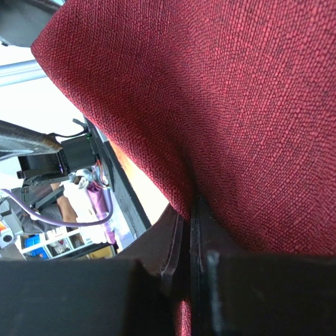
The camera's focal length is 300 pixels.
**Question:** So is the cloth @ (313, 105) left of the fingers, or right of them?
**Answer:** Right, judging by the image.

